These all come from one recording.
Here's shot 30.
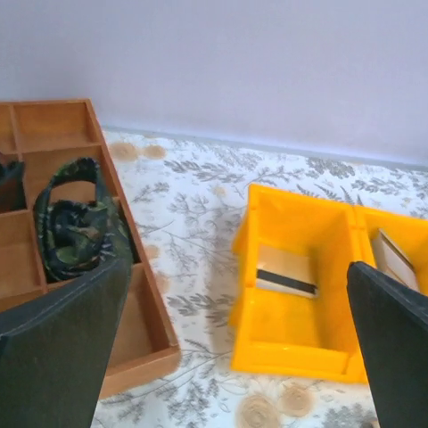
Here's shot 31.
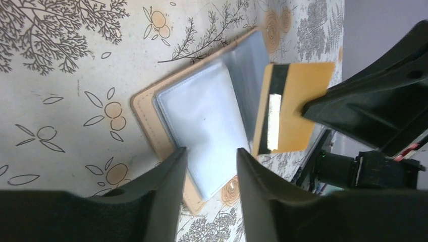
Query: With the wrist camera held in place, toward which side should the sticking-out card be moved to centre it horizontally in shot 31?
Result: Left
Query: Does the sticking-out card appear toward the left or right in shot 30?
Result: Right
